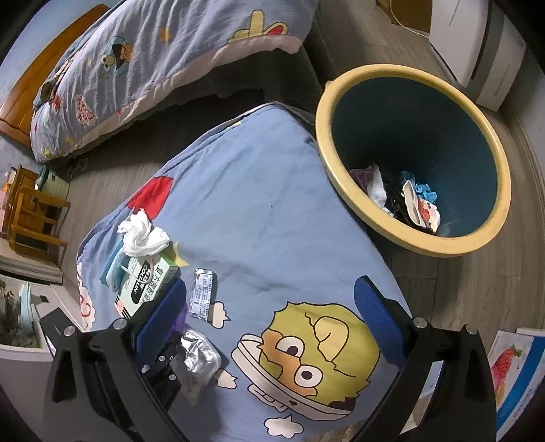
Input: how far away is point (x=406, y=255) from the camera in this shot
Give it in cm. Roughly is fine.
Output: 37 centimeters.
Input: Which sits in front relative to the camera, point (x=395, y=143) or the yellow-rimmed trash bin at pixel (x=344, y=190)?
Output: The yellow-rimmed trash bin at pixel (x=344, y=190).
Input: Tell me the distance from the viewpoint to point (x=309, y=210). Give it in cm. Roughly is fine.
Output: 20 centimeters.
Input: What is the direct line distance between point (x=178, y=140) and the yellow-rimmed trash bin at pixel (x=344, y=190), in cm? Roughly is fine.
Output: 65 centimeters.
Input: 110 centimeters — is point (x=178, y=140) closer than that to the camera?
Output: Yep.
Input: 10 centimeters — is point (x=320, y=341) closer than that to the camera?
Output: Nope.
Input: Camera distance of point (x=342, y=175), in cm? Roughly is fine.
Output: 17 centimeters.
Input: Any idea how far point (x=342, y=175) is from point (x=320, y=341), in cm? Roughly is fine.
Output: 15 centimeters.
